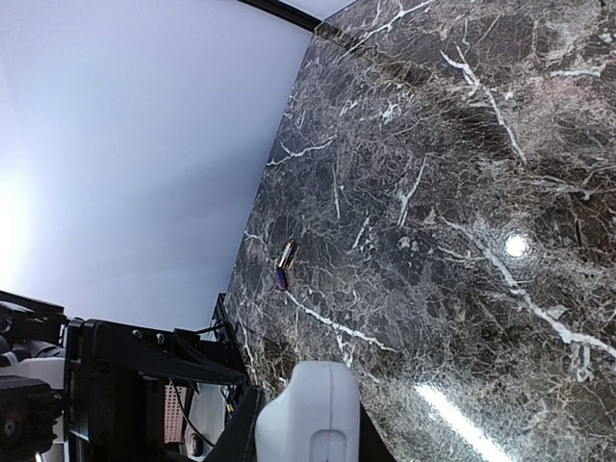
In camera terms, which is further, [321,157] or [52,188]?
[52,188]

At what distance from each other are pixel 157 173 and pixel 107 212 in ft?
0.485

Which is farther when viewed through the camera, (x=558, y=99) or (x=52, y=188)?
(x=52, y=188)

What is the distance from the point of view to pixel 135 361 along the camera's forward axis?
14.6 cm

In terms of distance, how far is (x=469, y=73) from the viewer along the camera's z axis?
0.831 ft

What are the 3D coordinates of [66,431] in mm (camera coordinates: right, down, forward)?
(-128, 110, 128)

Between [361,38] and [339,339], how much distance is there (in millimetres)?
443

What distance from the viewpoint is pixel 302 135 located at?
575 millimetres

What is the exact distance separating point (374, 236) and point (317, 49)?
1.570ft

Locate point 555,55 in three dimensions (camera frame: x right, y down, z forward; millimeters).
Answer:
(194, -133, 172)

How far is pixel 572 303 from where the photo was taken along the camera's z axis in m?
0.146

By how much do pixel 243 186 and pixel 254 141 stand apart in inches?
4.29

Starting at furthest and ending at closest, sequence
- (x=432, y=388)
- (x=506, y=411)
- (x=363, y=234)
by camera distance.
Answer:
(x=363, y=234) > (x=432, y=388) > (x=506, y=411)

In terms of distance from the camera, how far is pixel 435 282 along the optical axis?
25.1 cm

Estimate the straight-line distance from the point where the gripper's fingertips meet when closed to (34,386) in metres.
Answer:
0.127

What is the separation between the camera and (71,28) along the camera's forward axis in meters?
0.514

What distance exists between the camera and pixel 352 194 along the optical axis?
15.35 inches

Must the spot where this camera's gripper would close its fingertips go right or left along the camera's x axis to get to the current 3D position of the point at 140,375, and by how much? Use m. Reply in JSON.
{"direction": "left", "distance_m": 0.099}

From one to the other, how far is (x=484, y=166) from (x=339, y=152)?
23.8 centimetres

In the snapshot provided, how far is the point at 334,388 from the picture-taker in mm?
61

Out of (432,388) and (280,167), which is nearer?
(432,388)

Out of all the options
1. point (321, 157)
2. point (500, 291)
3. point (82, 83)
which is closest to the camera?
point (500, 291)

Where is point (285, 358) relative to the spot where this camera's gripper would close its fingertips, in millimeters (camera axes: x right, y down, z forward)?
(-20, 127, 350)

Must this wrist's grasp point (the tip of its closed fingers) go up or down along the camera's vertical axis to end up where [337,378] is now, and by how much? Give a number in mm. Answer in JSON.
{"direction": "up", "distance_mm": 22}

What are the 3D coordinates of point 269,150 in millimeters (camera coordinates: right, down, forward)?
(-70, -190, 755)

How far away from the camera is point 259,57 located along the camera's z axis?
0.692 meters

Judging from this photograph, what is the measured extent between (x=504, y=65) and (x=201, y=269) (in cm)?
73.6
